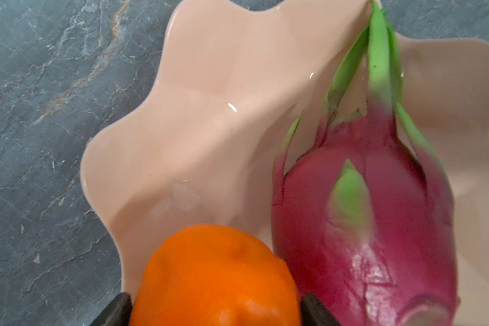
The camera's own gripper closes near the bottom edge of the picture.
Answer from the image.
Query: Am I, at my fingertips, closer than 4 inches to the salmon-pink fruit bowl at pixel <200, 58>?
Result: no
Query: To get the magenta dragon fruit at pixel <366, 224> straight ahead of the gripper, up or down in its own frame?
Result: up
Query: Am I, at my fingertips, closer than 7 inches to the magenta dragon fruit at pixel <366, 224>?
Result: yes
